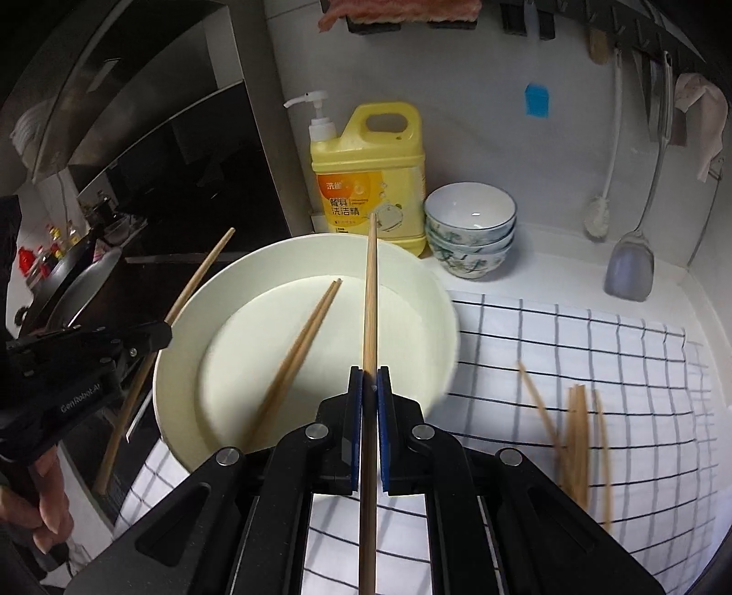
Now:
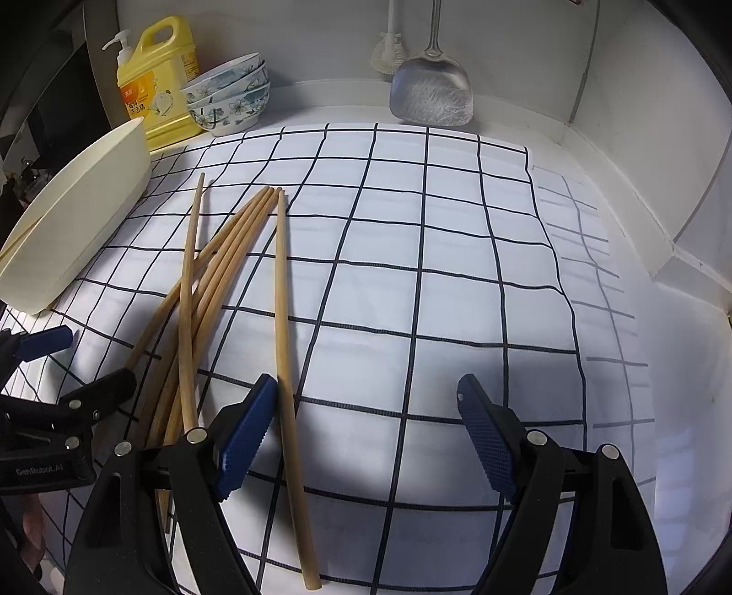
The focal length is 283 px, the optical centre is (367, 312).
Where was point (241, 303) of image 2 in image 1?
[597, 482]
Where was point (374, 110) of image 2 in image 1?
[579, 266]
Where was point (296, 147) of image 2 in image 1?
[574, 335]
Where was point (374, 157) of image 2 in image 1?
[621, 351]
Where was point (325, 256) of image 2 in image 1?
[624, 444]
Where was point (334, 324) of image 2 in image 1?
[633, 482]
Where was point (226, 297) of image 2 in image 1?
[588, 480]
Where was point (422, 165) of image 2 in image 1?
[643, 358]
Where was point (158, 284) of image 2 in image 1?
hidden
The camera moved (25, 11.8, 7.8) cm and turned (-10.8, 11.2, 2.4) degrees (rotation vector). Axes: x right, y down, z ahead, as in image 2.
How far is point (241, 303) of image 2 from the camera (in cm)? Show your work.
In image 1: (597, 482)
Lens distortion: too large to triangulate
Estimated depth ≈ 14.4 cm
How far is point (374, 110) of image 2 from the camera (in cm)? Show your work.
In image 1: (579, 266)
Lens distortion: too large to triangulate
Estimated depth ≈ 30.9 cm
